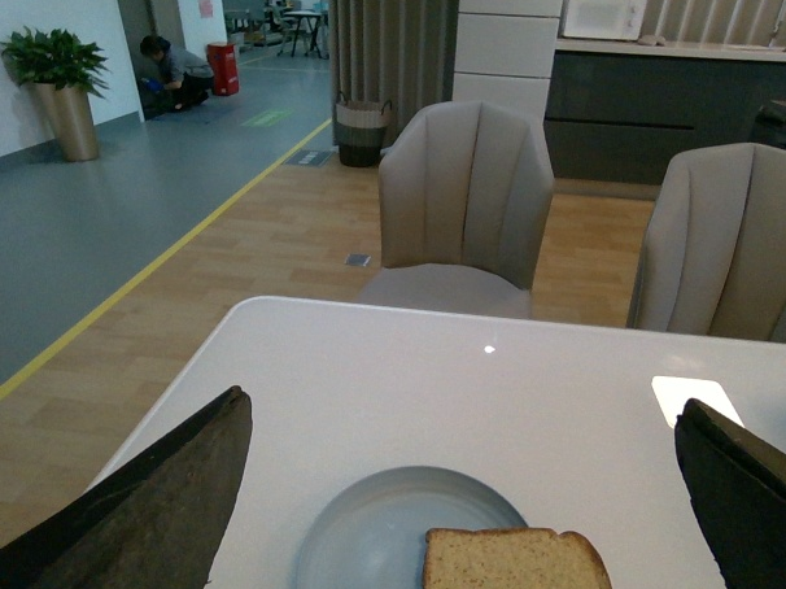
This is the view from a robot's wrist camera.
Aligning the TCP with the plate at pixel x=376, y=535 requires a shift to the left.
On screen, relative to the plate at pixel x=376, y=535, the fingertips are higher.
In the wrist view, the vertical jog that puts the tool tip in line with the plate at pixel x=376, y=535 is 34.0cm down.
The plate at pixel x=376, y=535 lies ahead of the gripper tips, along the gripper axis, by 21.5cm.
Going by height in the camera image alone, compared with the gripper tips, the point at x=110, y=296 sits higher.
